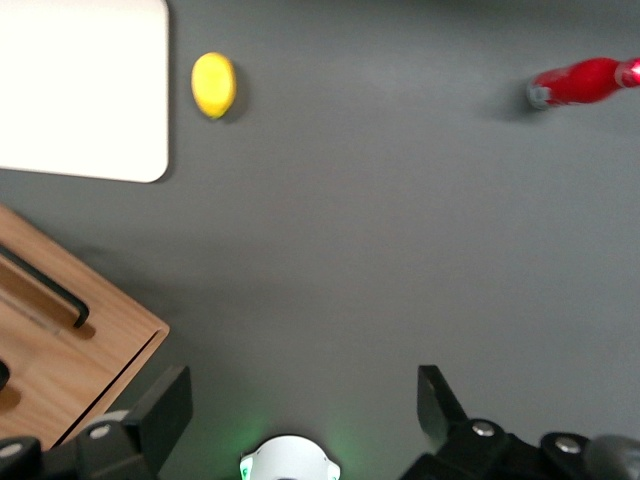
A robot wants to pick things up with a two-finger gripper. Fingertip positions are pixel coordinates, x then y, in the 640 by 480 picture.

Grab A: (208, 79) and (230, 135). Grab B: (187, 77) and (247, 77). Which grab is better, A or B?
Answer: B

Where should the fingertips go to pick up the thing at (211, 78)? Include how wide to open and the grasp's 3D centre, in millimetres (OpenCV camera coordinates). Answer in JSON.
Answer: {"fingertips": [[191, 88], [244, 87]], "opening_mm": 76, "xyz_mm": [-153, -218, 549]}

